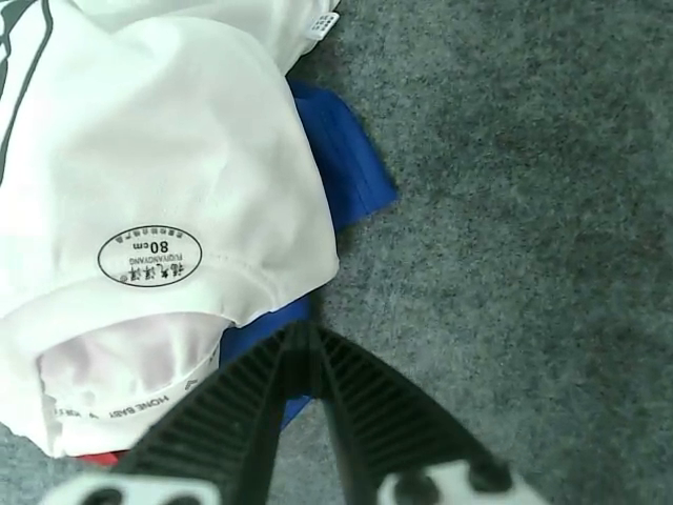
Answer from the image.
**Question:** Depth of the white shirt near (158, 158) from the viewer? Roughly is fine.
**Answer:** In camera coordinates, the white shirt near (158, 158) has a depth of 0.15 metres.

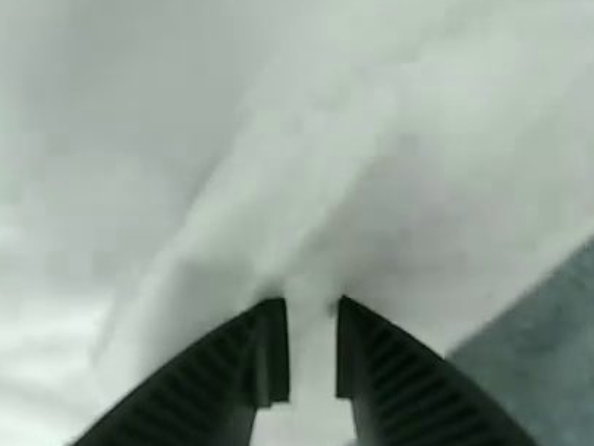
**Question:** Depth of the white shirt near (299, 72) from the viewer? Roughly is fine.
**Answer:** In camera coordinates, the white shirt near (299, 72) has a depth of 0.11 metres.

